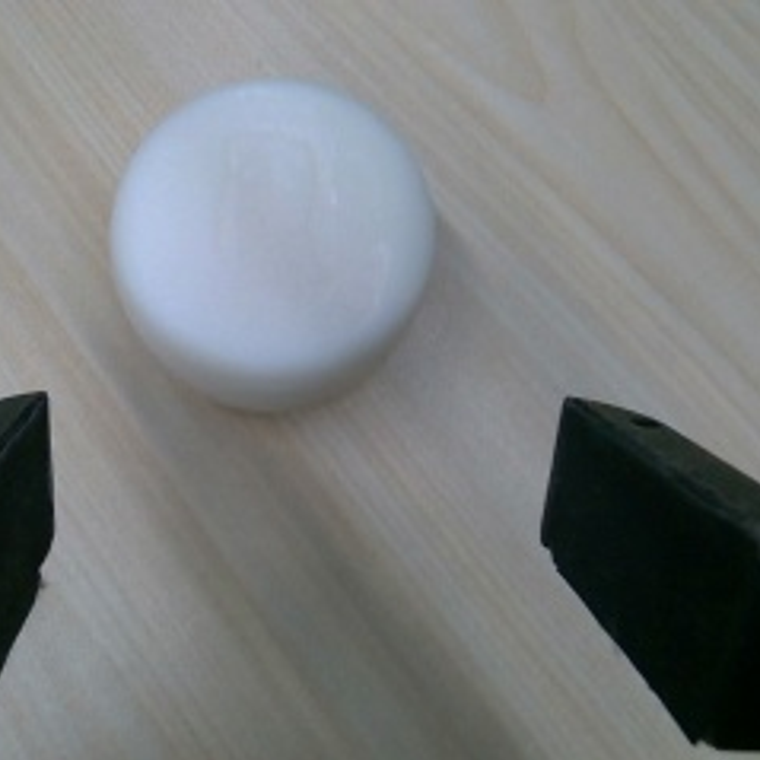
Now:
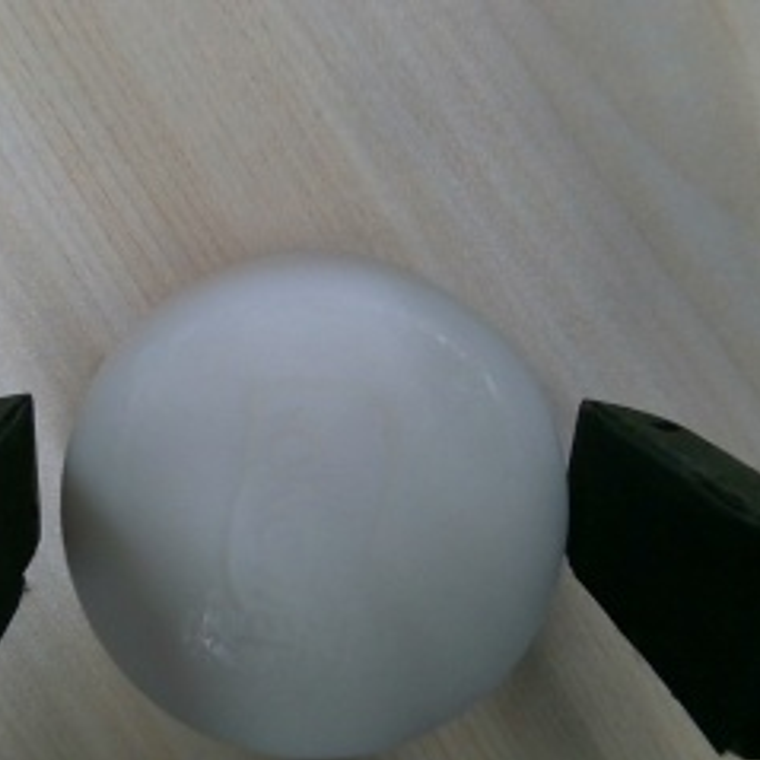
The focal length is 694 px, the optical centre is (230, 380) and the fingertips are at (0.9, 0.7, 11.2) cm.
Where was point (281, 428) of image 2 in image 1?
[247, 165]
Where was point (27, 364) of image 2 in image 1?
[75, 232]
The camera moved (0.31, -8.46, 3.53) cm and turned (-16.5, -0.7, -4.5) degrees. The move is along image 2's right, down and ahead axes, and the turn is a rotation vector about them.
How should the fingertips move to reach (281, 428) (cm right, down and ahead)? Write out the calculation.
In image 1: (247, 165)
Lens distortion: small
Without the rotation = (247, 165) rotated by (16.5, 0.7, 4.5) degrees = (287, -80)
Shift in y = -80 - 428 = -508 px
Pixels from centre = -80 - 380 = -460 px
Depth = (focal length * move down - pixels from centre * move ahead) / shift = (694 * (-8.46) - (-460) * 3.53) / (-508) = (-5871.24 - (-1623.8)) / (-508) = -4247.44 / (-508) = 8.4 cm
Right of the camera = (x - centre x) * depth / focal length = (281 - 230) * 8.4 / 694 = 0.6 cm
Down from the camera = (y - centre y) * depth / focal length = (428 - 380) * 8.4 / 694 = 0.6 cm
From the fingertips = (right, down, depth) - fingertips = (0.6, 0.6, 8.4) - (0.9, 0.7, 11.2) = (-0.3, -0.1, -2.8) cm
Between the fingers? maybe
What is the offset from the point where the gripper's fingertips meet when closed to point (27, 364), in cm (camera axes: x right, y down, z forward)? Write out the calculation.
In image 1: (75, 232)
Lens distortion: small
Without the rotation = (75, 232) rotated by (16.5, 0.7, 4.5) degrees = (88, -10)
Shift in y = -10 - 364 = -374 px
Pixels from centre = -10 - 380 = -390 px
Depth = (focal length * move down - pixels from centre * move ahead) / shift = (694 * (-8.46) - (-390) * 3.53) / (-374) = (-5871.24 - (-1376.7)) / (-374) = -4494.54 / (-374) = 12.0 cm
Right of the camera = (x - centre x) * depth / focal length = (27 - 230) * 12.0 / 694 = -3.5 cm
Down from the camera = (y - centre y) * depth / focal length = (364 - 380) * 12.0 / 694 = -0.3 cm
From the fingertips = (right, down, depth) - fingertips = (-3.5, -0.3, 12.0) - (0.9, 0.7, 11.2) = (-4.4, -1.0, 0.8) cm
Between the fingers? maybe
